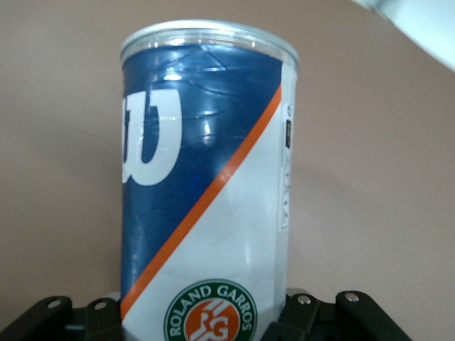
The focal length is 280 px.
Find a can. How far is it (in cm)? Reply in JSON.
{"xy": [209, 90], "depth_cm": 8.6}
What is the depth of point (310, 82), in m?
0.232
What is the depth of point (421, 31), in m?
0.243
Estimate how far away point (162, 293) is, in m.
0.088
